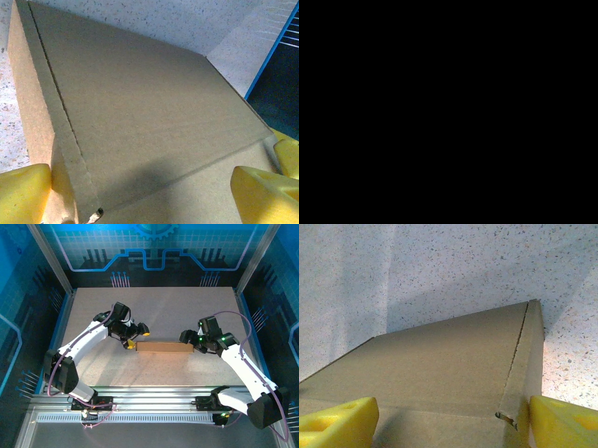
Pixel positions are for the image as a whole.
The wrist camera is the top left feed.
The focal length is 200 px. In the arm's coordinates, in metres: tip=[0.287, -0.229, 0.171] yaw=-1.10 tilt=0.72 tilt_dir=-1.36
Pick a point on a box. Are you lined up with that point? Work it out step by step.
Box: pixel (143, 99)
Going straight down, the gripper lands at: (130, 163)
Offset right in the image ≈ 0.044 m
Offset up in the image ≈ -0.001 m
Image right, in the arm's axes = (cos(yaw), sin(yaw)) = (cos(-1.10), sin(-1.10)) = (0.454, -0.891)
Image up, in the arm's axes = (-sin(yaw), cos(yaw)) = (0.891, 0.454)
Move = offset right × image right + offset up × image up = 0.044 × (0.454, -0.891) + (-0.001) × (0.891, 0.454) = (0.019, -0.040) m
Goal = tip + move = (0.287, -0.229) + (0.019, -0.040) = (0.306, -0.269) m
Distance to move = √(0.019² + (-0.040)²) = 0.044 m
Lined up (within 0.02 m)? 0.044 ≥ 0.02, so no
